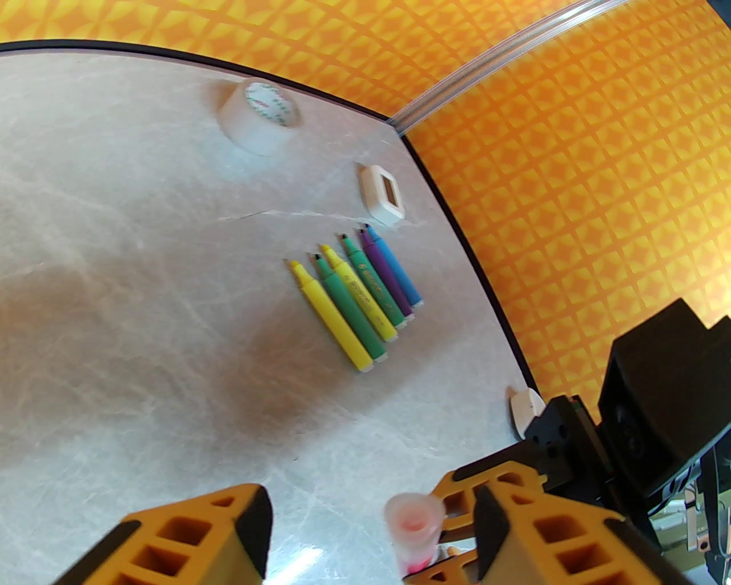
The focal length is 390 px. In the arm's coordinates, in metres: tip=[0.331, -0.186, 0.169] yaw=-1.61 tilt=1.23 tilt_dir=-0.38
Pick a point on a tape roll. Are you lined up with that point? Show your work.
Tape roll: pixel (260, 116)
Where the gripper would land if lowered vertically: (162, 499)
Error right in the picture: about -0.017 m (as if seen from straight overhead; perspective puts the point's pixel right of the landing spot)
Error up in the picture: about 0.338 m
Picture right, in the arm's axes = (cos(yaw), sin(yaw)) = (cos(-1.61), sin(-1.61)) = (-0.039, -0.999)
Picture up, in the arm's axes = (-sin(yaw), cos(yaw)) = (0.999, -0.039)
Move = error right * picture right + error up * picture up = -0.017 * (-0.039, -0.999) + 0.338 * (0.999, -0.039) = (0.338, 0.004) m
Goal = tip + move = (0.331, -0.186) + (0.338, 0.004) = (0.669, -0.182) m
Length of the move = sqrt(0.338^2 + 0.004^2) = 0.338 m
Lined up (within 0.02 m)? 0.338 >= 0.02, so no
